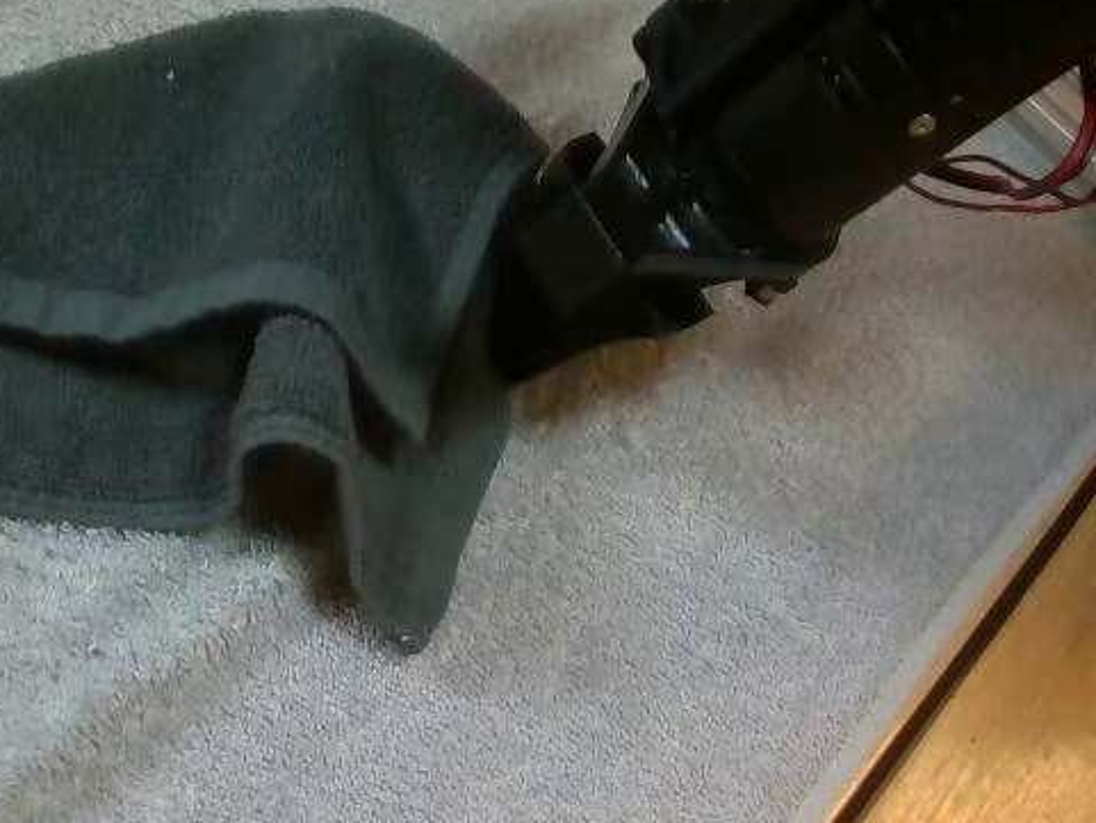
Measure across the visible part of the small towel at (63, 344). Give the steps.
True size ≈ 12.1 cm
Edges: (24, 516), (134, 43)
Size in the image = √((134 − 24)² + (516 − 43)²) = 486 px
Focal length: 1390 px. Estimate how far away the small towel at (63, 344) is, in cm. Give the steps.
Depth = focal length × true size / size in the image = 1390 × 12.1 / 486 = 34.6 cm
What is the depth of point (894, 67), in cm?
27.1
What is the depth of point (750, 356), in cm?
41.6
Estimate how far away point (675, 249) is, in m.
0.312
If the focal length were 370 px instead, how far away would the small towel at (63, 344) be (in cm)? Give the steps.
Depth = focal length × true size / size in the image = 370 × 12.1 / 486 = 9.2 cm
